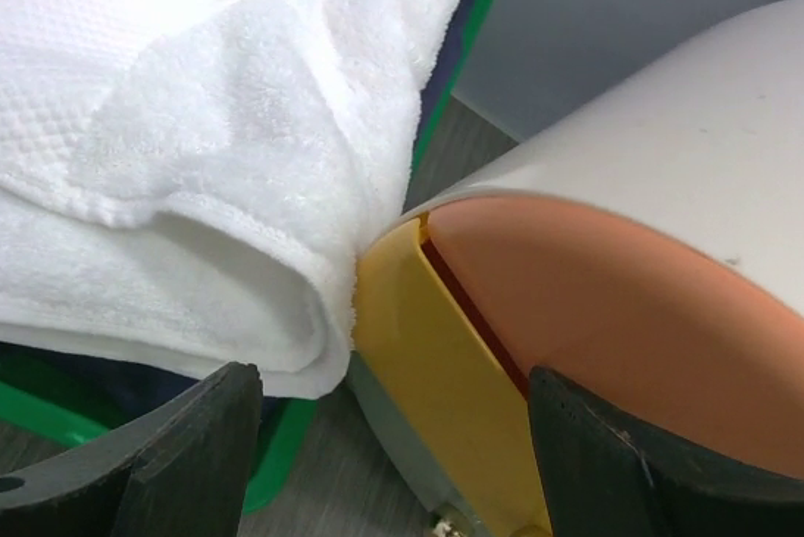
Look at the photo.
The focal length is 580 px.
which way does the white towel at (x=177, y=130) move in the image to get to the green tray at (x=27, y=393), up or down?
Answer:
down
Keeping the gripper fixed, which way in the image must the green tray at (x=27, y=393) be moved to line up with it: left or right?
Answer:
right
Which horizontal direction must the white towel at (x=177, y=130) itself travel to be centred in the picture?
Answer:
right
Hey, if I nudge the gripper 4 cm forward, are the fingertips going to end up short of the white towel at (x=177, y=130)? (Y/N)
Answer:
Y
